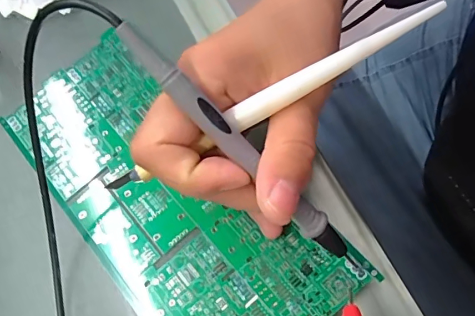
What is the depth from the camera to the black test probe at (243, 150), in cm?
17.8
